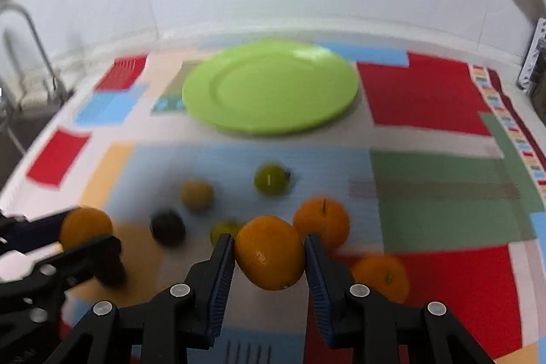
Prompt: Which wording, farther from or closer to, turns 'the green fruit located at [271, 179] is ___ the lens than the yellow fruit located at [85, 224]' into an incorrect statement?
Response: closer to

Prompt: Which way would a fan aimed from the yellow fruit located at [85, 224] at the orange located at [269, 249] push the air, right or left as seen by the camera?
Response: right

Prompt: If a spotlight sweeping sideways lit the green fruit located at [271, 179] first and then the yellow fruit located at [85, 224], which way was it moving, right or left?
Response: left

